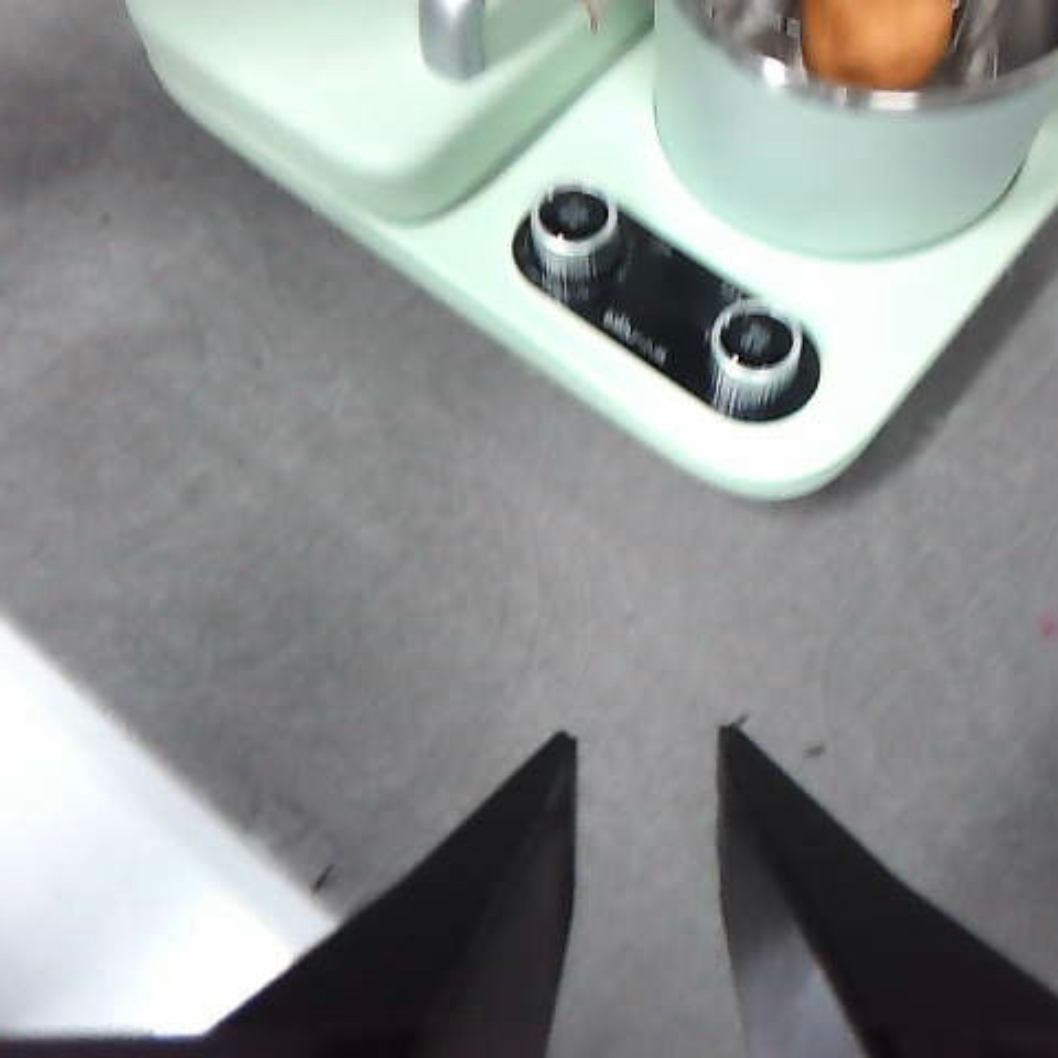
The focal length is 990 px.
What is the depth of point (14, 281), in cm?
44.8
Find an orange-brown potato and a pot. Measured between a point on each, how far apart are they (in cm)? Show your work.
Orange-brown potato: pixel (858, 42), depth ≈ 33.6 cm
Pot: pixel (834, 170), depth ≈ 34.3 cm
Difference in the image plane ≈ 4.1 cm
Depth difference = 34.3 - 33.6 = 0.7 cm
Straight-line distance = sqrt(difference in the image plane^2 + depth difference^2) = sqrt(4.1^2 + 0.7^2) = 4.2 cm
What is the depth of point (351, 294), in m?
0.447
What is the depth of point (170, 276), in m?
0.450
